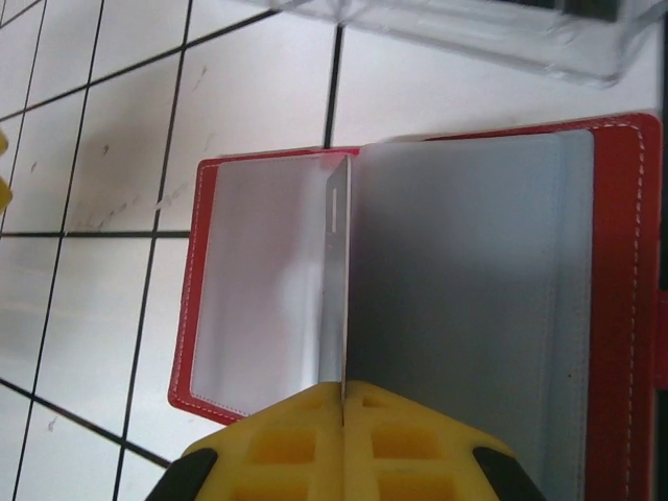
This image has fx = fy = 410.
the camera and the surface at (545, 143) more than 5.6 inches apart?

no

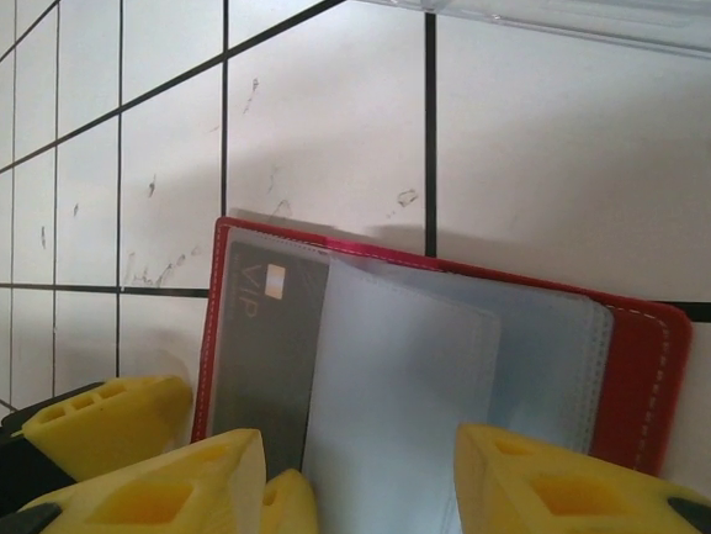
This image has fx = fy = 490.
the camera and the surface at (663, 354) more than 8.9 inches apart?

no

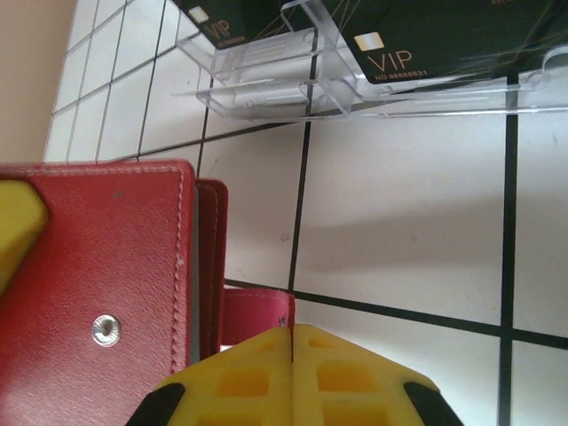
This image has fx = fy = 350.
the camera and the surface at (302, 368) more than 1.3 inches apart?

yes

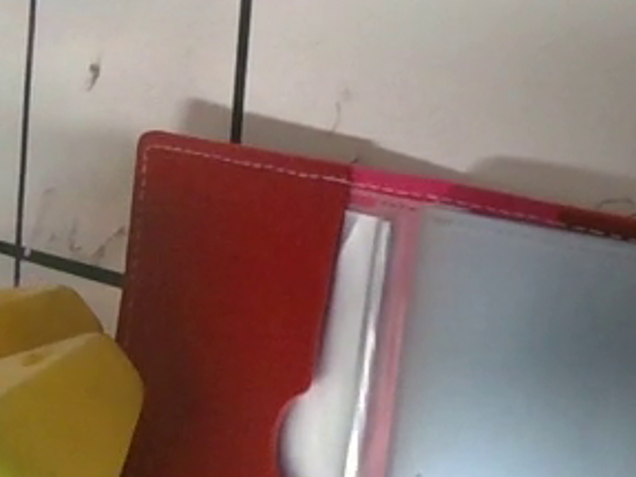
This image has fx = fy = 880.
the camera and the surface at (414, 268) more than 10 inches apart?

no

